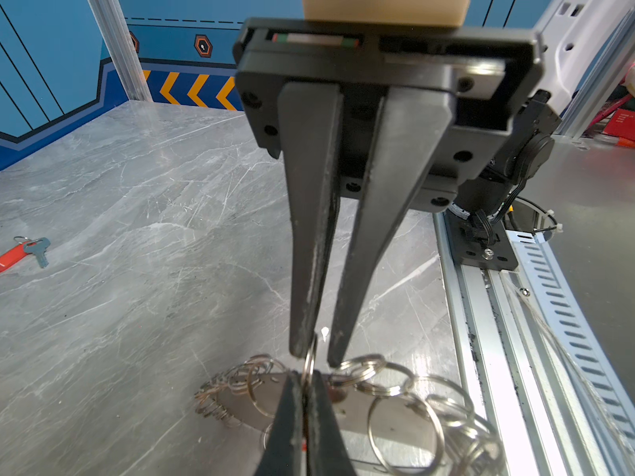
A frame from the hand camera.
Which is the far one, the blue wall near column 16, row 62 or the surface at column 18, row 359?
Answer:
That would be the blue wall near column 16, row 62.
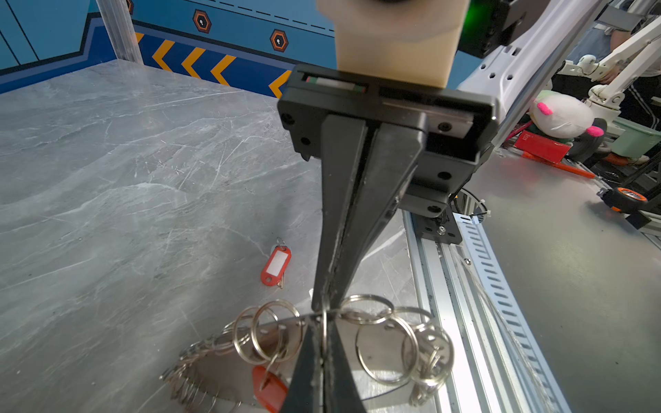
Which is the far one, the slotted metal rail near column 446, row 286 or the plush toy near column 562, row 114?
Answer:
That would be the plush toy.
